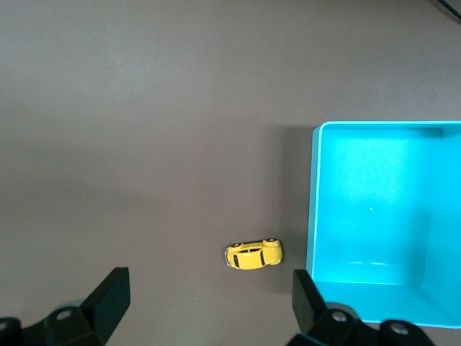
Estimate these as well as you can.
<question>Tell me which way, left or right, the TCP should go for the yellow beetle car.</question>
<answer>Right.</answer>
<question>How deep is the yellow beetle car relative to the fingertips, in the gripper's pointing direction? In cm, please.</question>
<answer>Approx. 34.1 cm.</answer>
